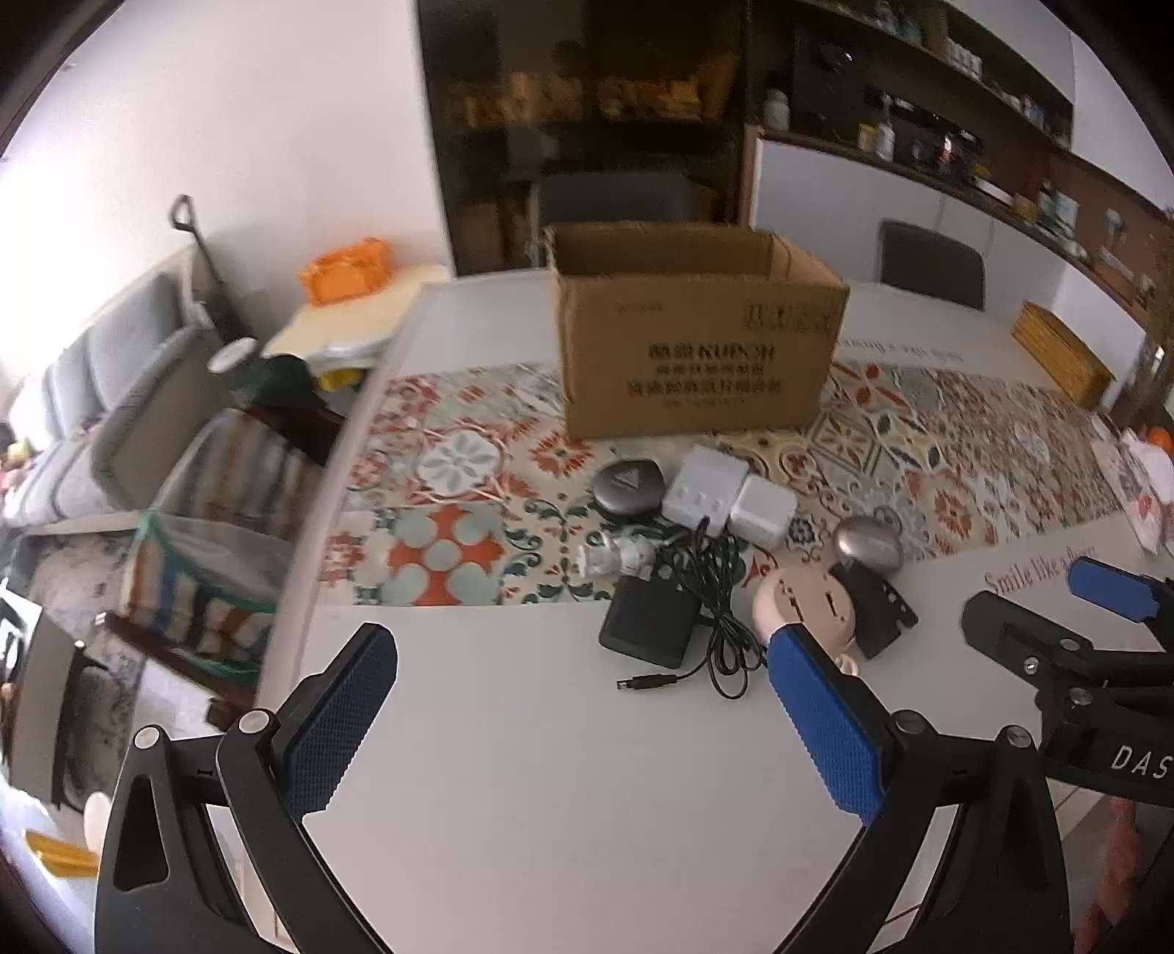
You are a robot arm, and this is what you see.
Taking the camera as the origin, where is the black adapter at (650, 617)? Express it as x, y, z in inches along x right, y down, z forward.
(1.6, 2.7, 10.1)
